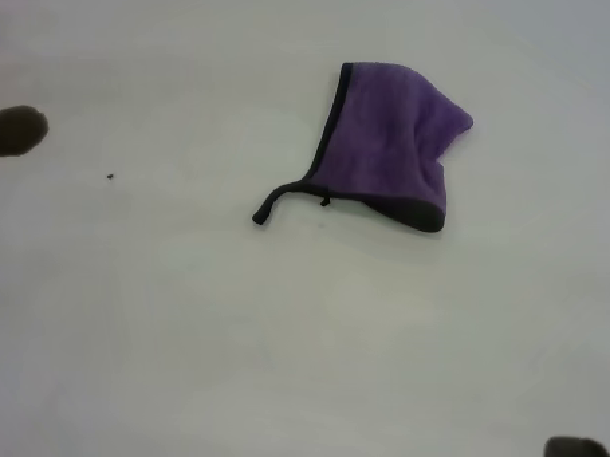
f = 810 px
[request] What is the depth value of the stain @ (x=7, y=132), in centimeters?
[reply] 59.3 cm
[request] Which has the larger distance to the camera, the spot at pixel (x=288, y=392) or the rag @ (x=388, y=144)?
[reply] the rag @ (x=388, y=144)
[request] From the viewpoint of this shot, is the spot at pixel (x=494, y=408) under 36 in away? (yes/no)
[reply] yes
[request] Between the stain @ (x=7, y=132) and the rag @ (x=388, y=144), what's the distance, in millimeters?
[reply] 269 mm
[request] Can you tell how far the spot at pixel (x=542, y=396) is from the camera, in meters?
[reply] 0.494 m
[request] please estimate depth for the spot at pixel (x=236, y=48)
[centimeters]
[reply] 64.0 cm
